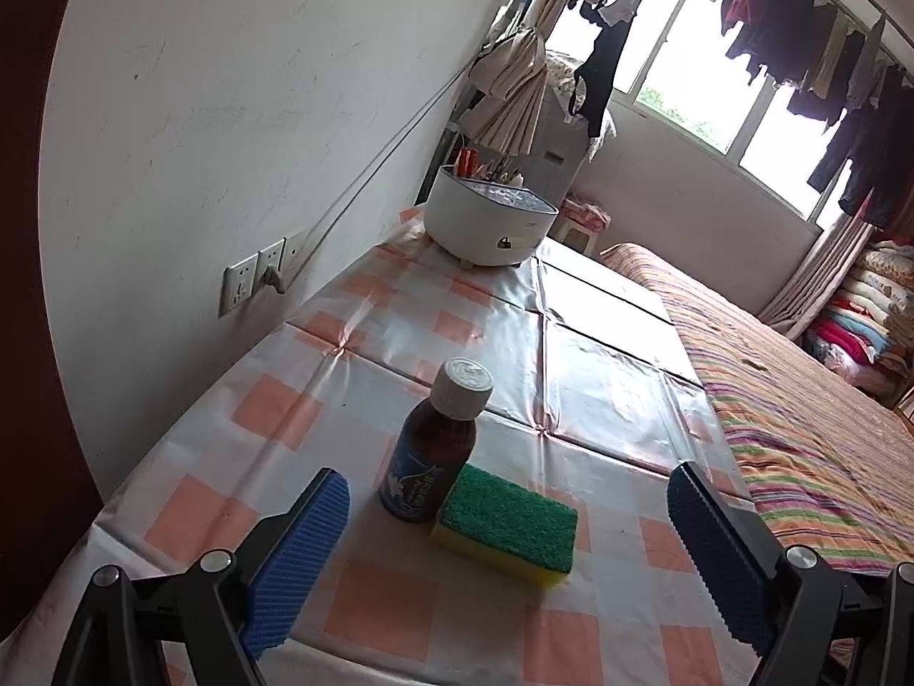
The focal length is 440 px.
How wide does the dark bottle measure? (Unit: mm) 41 mm
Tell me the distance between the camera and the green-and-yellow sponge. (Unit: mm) 263 mm
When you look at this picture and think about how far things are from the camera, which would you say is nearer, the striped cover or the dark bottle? the dark bottle
